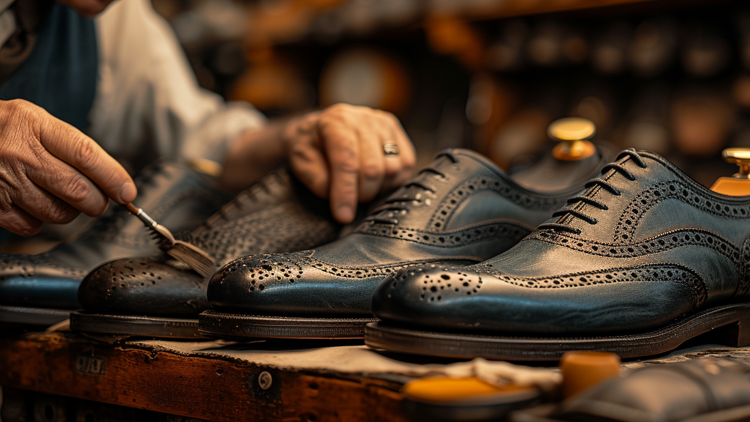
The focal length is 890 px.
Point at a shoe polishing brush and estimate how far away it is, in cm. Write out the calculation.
Position in the image: (177, 245)
Edges: (124, 204), (212, 274)
Apparent span = √((212 - 124)² + (274 - 204)²) = 112 px
Physical span ≈ 8.9 cm
Depth = focal length × physical span / apparent span = 890 × 8.9 / 112 = 70.7 cm
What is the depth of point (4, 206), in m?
0.697
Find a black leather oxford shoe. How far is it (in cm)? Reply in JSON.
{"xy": [607, 274], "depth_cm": 58.5}
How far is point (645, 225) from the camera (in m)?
0.615
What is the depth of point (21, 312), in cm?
72.9
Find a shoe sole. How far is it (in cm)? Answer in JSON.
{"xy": [553, 348], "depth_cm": 55.6}
